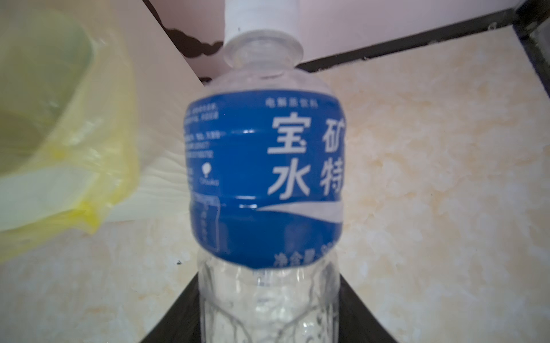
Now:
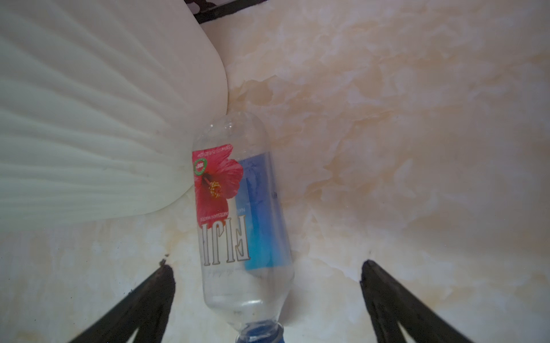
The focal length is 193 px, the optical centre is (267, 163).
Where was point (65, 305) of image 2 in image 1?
[128, 282]
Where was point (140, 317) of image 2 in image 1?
on the gripper
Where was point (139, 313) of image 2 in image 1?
on the gripper
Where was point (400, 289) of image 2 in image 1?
on the gripper
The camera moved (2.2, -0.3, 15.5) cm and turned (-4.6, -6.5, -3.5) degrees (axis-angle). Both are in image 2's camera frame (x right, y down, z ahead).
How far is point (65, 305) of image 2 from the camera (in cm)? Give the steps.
Match in image 1: (128, 282)
Lens distortion: small, but non-square pixels can throw off triangulation
Depth by eye: about 22.8 cm
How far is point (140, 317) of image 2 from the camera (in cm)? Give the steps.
Match in image 1: it moves with the camera, so can't triangulate
Depth by eye: about 7.1 cm
